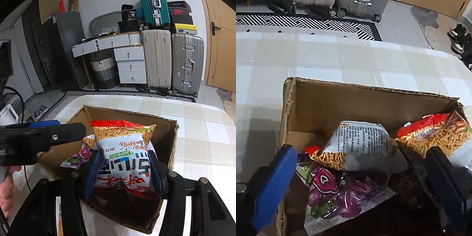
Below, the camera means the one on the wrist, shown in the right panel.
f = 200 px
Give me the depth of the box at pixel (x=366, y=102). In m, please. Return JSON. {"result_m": 0.212}
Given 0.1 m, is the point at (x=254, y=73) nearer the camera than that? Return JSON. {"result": false}
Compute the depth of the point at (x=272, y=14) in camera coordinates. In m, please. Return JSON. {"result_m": 1.156}
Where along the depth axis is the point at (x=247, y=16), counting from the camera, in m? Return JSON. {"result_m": 1.112}
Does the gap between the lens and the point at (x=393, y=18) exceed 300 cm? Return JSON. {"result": false}
